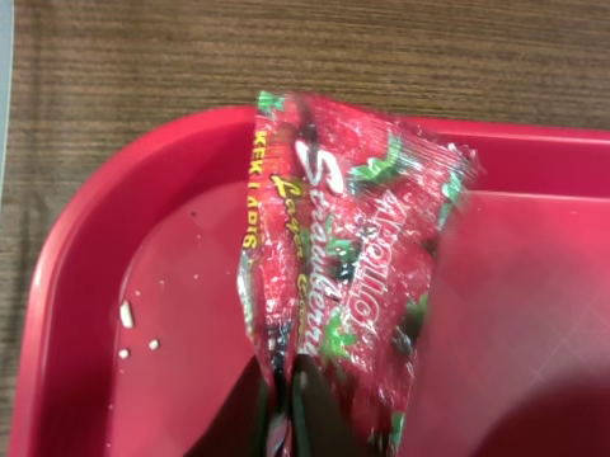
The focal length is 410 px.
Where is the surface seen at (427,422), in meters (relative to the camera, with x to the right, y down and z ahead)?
(0.032, 0.051, 0.110)

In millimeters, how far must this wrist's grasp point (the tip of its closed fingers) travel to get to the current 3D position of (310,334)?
12

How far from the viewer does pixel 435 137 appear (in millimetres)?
106

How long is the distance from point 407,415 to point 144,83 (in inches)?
4.65

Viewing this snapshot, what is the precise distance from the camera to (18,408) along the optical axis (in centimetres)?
8.1

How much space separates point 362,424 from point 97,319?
6.8 centimetres

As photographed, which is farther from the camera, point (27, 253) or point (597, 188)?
point (597, 188)

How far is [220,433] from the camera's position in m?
0.059

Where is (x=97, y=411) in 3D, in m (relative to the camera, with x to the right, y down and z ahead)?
(-0.049, 0.043, 0.094)

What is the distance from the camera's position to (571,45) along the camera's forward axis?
5.72 inches

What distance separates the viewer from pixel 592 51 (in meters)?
0.146

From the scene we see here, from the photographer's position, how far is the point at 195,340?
0.341ft

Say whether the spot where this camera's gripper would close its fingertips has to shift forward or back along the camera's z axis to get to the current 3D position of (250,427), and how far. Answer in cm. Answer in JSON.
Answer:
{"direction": "back", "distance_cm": 3.3}

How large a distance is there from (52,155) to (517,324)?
0.454 feet

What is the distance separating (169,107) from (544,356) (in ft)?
0.421

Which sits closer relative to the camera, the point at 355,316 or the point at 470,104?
the point at 355,316

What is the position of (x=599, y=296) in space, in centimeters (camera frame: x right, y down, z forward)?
(8.7, 2.0, 12.5)

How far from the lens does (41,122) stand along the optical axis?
111 mm

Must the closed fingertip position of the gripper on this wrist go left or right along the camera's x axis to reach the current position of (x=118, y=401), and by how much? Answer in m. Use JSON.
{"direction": "left", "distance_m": 0.040}

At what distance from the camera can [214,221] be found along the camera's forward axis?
110mm

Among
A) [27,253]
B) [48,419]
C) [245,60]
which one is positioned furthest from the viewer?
[245,60]

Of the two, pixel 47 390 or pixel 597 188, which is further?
pixel 597 188

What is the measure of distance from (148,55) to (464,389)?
0.131 metres

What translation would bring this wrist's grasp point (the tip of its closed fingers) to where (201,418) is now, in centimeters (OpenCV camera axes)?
(-2.0, 1.3, 0.6)

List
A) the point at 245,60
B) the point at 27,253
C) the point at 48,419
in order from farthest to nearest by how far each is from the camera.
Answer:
the point at 245,60
the point at 27,253
the point at 48,419

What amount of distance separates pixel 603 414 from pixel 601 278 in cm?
3.8

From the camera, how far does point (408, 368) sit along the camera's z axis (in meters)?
0.105
